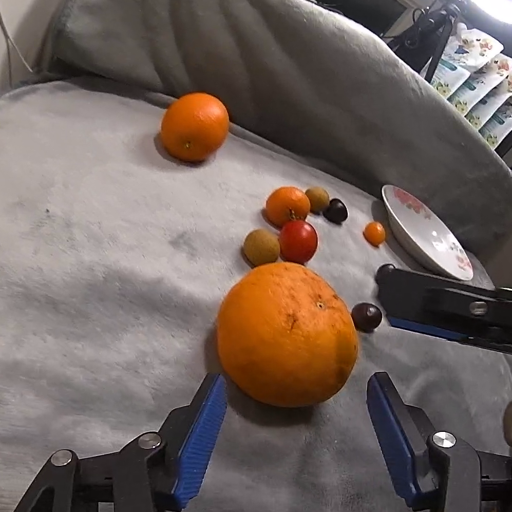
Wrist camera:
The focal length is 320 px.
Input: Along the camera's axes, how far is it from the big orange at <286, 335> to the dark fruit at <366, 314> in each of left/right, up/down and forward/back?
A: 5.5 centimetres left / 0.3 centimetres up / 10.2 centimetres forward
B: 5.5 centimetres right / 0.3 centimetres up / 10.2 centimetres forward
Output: B
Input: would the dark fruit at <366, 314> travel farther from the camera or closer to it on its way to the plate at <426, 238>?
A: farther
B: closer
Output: A
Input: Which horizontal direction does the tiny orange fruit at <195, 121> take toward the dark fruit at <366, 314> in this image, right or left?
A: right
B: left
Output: A
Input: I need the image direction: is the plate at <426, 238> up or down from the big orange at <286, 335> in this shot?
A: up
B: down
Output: A
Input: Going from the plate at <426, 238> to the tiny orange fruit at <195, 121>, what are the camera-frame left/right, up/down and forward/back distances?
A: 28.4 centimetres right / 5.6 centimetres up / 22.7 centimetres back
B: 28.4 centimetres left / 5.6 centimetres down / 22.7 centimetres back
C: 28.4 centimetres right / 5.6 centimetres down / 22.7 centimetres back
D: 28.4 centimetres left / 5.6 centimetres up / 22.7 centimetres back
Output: D
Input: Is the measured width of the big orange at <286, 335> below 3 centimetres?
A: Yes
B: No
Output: B
